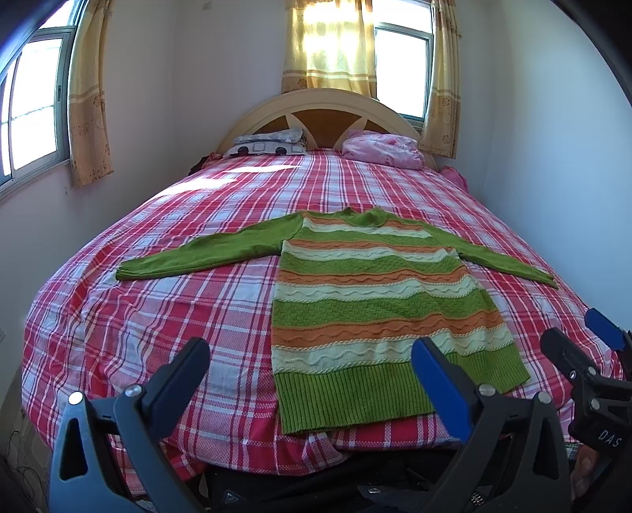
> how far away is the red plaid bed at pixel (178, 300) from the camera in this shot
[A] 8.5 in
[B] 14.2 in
[B] 14.2 in
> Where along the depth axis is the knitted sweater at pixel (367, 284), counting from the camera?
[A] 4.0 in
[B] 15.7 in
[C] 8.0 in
[B] 15.7 in
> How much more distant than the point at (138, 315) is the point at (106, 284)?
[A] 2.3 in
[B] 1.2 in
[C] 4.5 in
[A] 2.3 in
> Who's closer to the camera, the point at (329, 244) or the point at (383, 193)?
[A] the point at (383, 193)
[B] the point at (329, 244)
[B] the point at (329, 244)
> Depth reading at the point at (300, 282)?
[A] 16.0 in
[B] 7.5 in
[A] 16.0 in
